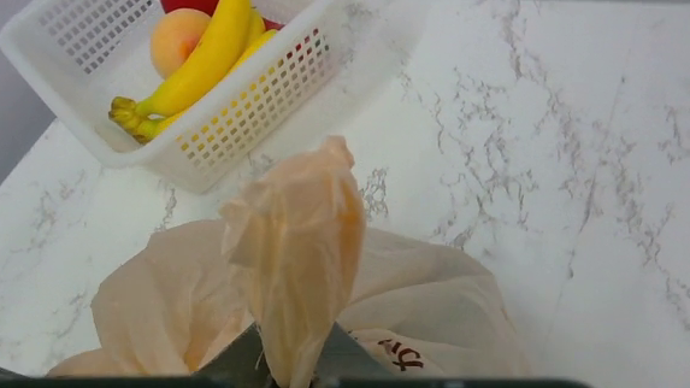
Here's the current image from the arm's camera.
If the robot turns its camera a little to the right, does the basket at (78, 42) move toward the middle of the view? No
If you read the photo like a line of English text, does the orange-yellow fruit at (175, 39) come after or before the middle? Before
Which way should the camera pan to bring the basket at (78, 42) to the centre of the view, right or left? Left
